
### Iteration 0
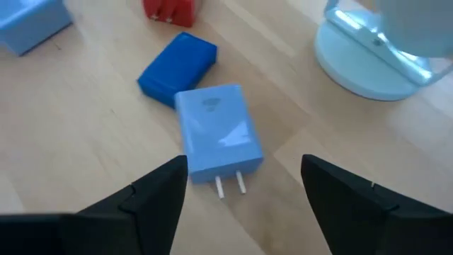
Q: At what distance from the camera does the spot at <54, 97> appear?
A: 17.1 centimetres
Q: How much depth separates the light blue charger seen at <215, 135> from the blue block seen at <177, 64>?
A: 3.7 centimetres
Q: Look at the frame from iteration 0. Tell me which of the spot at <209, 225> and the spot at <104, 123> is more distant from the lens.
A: The spot at <104, 123>
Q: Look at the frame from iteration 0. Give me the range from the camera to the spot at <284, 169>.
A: 15.8 centimetres

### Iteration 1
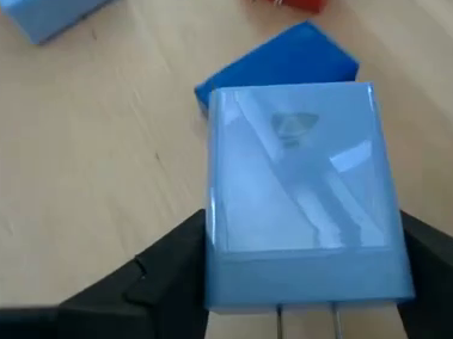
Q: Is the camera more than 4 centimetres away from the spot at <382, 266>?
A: Yes
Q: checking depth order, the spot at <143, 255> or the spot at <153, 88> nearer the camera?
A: The spot at <143, 255>
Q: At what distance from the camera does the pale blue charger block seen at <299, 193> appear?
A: 8.5 centimetres
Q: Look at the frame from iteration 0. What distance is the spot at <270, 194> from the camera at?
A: 15.0 centimetres
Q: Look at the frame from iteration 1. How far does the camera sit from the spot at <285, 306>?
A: 7.9 centimetres
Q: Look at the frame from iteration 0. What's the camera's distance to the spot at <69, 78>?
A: 18.0 centimetres
